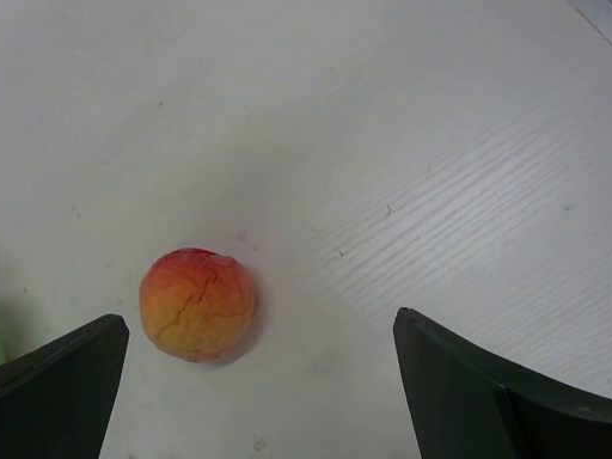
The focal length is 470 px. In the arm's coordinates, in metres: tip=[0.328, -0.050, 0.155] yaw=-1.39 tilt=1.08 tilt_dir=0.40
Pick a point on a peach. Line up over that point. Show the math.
Peach: at (197, 305)
Going straight down, the gripper lands at: (357, 330)
Offset right in the image: about -0.072 m
Offset up in the image: about 0.014 m
Image right, in the arm's axes = (cos(yaw), sin(yaw)) = (cos(-1.39), sin(-1.39)) = (0.180, -0.984)
Image up, in the arm's axes = (-sin(yaw), cos(yaw)) = (0.984, 0.180)
Move = offset right * image right + offset up * image up = -0.072 * (0.180, -0.984) + 0.014 * (0.984, 0.180) = (0.001, 0.073) m
Target = tip + move = (0.328, -0.050) + (0.001, 0.073) = (0.329, 0.023) m
Length of the move = sqrt(0.001^2 + 0.073^2) = 0.073 m
Already lined up (within 0.02 m)? 0.073 >= 0.02, so no
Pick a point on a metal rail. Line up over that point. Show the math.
Metal rail: at (607, 0)
Going straight down, the gripper lands at: (357, 330)
Offset right in the image: about 0.143 m
Offset up in the image: about 0.173 m
Image right, in the arm's axes = (cos(yaw), sin(yaw)) = (cos(-1.39), sin(-1.39)) = (0.180, -0.984)
Image up, in the arm's axes = (-sin(yaw), cos(yaw)) = (0.984, 0.180)
Move = offset right * image right + offset up * image up = 0.143 * (0.180, -0.984) + 0.173 * (0.984, 0.180) = (0.196, -0.110) m
Target = tip + move = (0.328, -0.050) + (0.196, -0.110) = (0.524, -0.160) m
Length of the move = sqrt(0.196^2 + (-0.110)^2) = 0.225 m
Already lined up (within 0.02 m)? 0.225 >= 0.02, so no
